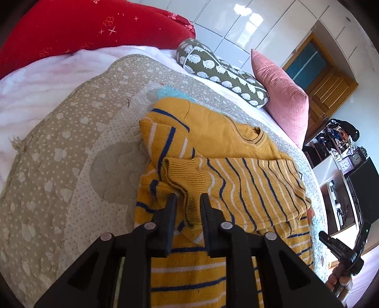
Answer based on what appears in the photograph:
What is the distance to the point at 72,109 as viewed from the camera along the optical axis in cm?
14.6

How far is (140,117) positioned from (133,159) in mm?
77

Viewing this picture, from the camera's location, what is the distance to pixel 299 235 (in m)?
0.198

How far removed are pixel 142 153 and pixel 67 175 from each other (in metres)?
0.096

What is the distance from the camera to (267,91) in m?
0.498

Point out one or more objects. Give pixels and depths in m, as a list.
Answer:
- quilted bedspread [71, 165]: 0.121 m
- neckline [251, 137]: 0.308 m
- yellow striped sweater [248, 189]: 0.207 m

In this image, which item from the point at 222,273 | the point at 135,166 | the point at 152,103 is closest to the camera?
the point at 222,273

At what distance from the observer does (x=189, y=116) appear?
0.227 metres

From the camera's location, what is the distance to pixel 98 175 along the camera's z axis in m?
0.134

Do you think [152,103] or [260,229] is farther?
[152,103]

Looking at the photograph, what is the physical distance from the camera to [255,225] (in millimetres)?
171

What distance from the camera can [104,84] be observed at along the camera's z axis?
206 millimetres

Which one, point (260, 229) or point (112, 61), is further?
point (112, 61)

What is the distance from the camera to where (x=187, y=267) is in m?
0.111

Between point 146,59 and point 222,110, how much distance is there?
24.5 centimetres

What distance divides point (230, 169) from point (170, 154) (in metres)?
0.107

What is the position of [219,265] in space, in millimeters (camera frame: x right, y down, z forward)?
(33, 110, 121)

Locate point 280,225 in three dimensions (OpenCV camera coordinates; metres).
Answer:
(0.153, 0.110, 0.188)
